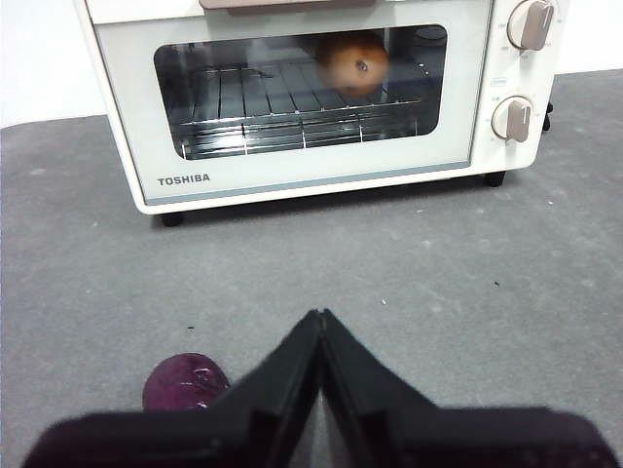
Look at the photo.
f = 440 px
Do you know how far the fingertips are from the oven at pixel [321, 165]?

27.9 cm

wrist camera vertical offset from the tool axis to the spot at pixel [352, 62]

up: 7.5 cm

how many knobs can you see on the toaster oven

Two knobs are visible.

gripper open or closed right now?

The gripper is closed, with its fingertips together.

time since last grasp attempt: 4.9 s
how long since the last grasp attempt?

4.9 s

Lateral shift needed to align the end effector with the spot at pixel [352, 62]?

right: 2.5 cm

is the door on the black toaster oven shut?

The toaster oven is white, not black, and its door is shut.

